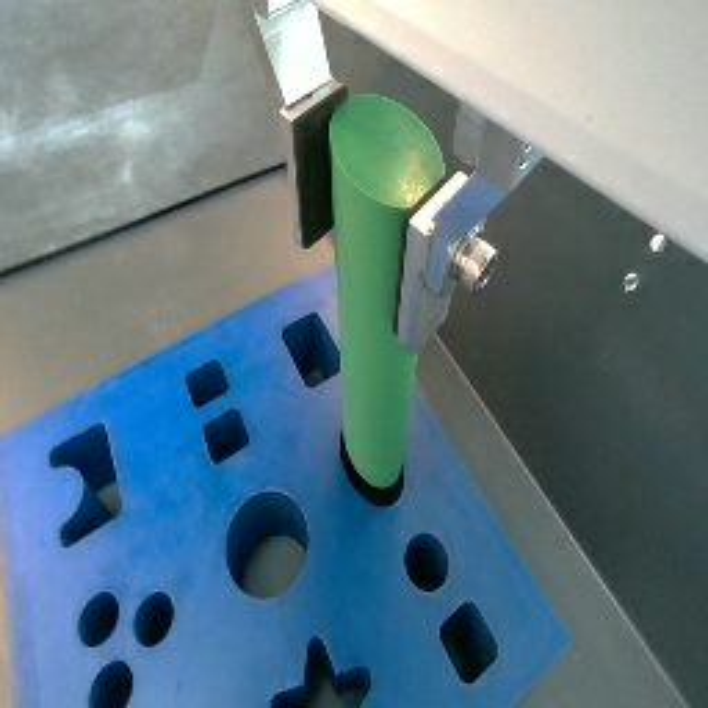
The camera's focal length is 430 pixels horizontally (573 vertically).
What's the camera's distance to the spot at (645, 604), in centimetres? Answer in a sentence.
The depth is 24.8 cm.
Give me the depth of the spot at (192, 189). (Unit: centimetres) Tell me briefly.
42.5 cm or so.
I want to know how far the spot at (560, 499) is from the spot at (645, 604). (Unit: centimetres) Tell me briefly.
Around 6.1 cm, point to point.
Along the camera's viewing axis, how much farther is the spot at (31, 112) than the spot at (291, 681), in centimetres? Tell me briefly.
About 18.2 cm further away.
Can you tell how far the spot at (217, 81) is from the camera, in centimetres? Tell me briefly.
Around 43.0 cm.
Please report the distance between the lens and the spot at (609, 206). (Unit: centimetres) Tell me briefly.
Somewhere near 23.5 cm.
